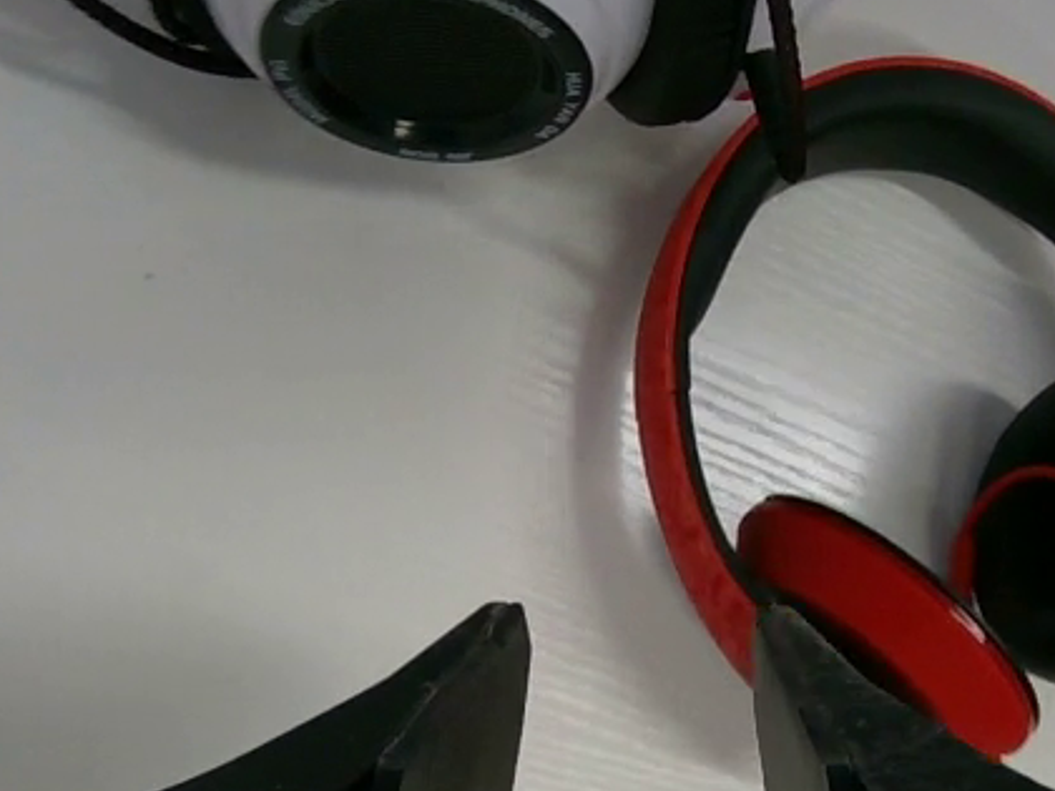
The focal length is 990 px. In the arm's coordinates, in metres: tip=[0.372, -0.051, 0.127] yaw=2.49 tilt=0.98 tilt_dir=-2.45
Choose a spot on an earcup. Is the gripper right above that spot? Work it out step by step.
Earcup: pixel (908, 634)
Spot straight below the gripper: (511, 600)
Gap right in the image ≈ 0.073 m
Gap up in the image ≈ -0.006 m
Image right, in the arm's axes = (cos(yaw), sin(yaw)) = (cos(2.49), sin(2.49)) = (-0.795, 0.606)
Image up, in the arm's axes = (-sin(yaw), cos(yaw)) = (-0.606, -0.795)
Move = gap right · image right + gap up · image up = 0.073 · (-0.795, 0.606) + (-0.006) · (-0.606, -0.795) = (-0.054, 0.049) m
New position = tip + move = (0.372, -0.051) + (-0.054, 0.049) = (0.318, -0.002) m
Distance to move = √((-0.054)² + 0.049²) = 0.073 m
Lined up (within 0.02 m)? 0.073 ≥ 0.02, so no
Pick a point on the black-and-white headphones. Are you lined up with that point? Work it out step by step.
Black-and-white headphones: pixel (445, 31)
Spot straight below the gripper: (511, 600)
Gap right in the image ≈ -0.024 m
Gap up in the image ≈ 0.112 m
Image right, in the arm's axes = (cos(yaw), sin(yaw)) = (cos(2.49), sin(2.49)) = (-0.795, 0.606)
Image up, in the arm's axes = (-sin(yaw), cos(yaw)) = (-0.606, -0.795)
Move = gap right · image right + gap up · image up = -0.024 · (-0.795, 0.606) + 0.112 · (-0.606, -0.795) = (-0.049, -0.104) m
New position = tip + move = (0.372, -0.051) + (-0.049, -0.104) = (0.323, -0.155) m
Distance to move = √((-0.049)² + (-0.104)²) = 0.115 m
Lined up (within 0.02 m)? 0.115 ≥ 0.02, so no
